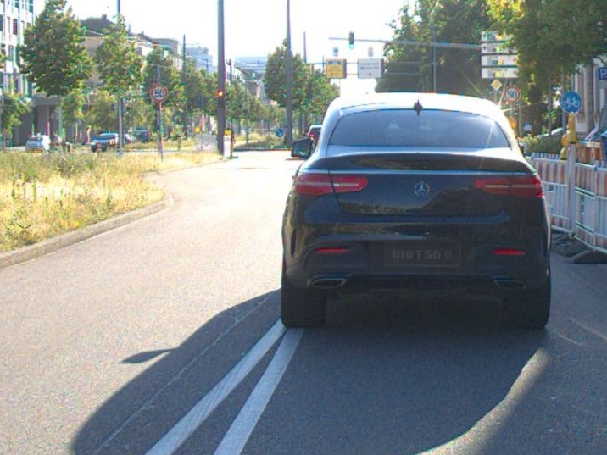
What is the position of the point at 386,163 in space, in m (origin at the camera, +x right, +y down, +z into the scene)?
(0.57, -0.41, 9.35)

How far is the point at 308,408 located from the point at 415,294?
2210mm

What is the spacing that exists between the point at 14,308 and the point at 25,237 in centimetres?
521

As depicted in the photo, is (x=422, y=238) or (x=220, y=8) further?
(x=220, y=8)

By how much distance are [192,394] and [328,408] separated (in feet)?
2.96

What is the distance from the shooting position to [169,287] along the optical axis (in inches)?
518

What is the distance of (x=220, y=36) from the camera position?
67.4 metres

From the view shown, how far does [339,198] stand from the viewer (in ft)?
30.6

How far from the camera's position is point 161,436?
6971mm

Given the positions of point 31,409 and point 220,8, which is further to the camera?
point 220,8

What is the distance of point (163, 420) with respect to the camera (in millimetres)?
7282

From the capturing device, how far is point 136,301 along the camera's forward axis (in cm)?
1209

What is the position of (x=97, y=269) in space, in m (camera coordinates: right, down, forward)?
(-2.15, 0.42, 14.81)

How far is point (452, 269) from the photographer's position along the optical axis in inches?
363

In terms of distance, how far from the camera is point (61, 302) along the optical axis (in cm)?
1202

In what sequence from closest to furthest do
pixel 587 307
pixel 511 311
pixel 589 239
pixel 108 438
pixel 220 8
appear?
pixel 108 438, pixel 511 311, pixel 587 307, pixel 589 239, pixel 220 8

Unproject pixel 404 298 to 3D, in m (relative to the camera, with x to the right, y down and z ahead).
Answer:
(0.71, 0.48, 9.65)

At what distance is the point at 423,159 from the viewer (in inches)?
362

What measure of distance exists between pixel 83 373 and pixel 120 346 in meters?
1.08

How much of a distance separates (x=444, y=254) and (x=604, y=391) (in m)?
1.82

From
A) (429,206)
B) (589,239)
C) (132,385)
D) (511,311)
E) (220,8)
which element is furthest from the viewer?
(220,8)

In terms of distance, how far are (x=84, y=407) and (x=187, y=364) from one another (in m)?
1.45

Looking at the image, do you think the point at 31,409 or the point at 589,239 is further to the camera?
the point at 589,239
